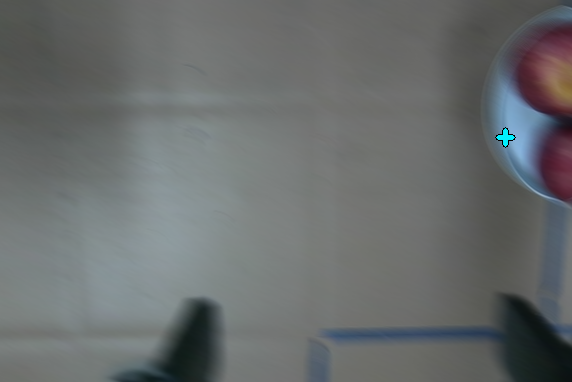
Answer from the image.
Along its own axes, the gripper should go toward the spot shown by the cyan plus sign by 16 cm right and 4 cm up.
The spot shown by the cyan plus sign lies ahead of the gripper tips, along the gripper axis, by 28 cm.
